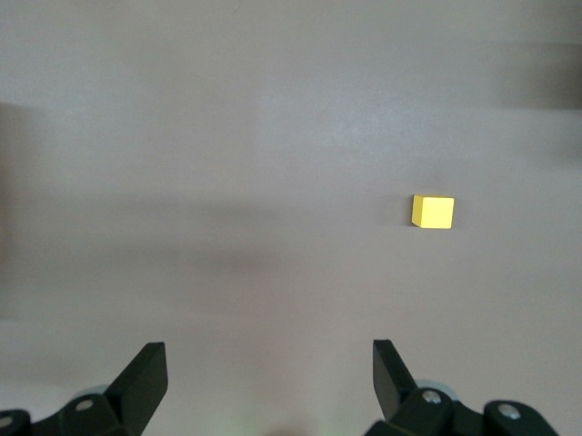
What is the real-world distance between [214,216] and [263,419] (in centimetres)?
40.8

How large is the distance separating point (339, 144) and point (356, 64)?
130 mm

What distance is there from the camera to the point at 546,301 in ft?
2.065

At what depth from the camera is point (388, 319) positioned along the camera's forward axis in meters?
0.641

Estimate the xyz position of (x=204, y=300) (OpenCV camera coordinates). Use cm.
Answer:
(-16.2, 14.7, 64.0)

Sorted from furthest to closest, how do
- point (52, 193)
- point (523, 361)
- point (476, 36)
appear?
1. point (523, 361)
2. point (52, 193)
3. point (476, 36)

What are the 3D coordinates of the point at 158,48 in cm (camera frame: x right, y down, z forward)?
(-21.8, -27.8, 56.7)

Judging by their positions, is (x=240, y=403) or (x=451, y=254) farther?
(x=240, y=403)

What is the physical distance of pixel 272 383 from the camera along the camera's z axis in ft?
2.189

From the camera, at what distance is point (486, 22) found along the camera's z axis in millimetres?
552

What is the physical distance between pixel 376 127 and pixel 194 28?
1.104 ft

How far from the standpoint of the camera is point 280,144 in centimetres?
59.1

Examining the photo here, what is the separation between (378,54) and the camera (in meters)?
0.564

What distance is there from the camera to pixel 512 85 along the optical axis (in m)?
0.568

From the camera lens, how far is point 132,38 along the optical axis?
1.853 feet

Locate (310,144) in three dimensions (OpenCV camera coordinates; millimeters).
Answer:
(29, -125, 591)

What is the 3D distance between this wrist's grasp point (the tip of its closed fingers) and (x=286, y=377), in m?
0.555

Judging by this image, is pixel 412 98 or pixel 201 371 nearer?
pixel 412 98

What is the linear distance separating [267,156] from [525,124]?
0.431 meters

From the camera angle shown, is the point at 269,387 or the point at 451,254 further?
the point at 269,387

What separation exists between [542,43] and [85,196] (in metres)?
0.799

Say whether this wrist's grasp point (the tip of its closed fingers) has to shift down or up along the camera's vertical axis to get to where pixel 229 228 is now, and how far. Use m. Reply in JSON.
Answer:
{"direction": "up", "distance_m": 0.044}

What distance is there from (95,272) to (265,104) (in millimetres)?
426

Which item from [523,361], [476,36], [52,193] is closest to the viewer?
[476,36]

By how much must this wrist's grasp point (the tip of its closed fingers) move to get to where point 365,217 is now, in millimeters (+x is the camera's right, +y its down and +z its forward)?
(135, -63, 447)

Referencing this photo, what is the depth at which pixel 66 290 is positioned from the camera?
642mm

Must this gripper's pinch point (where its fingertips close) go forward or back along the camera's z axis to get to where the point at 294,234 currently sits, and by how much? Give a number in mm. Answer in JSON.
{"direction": "forward", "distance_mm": 453}
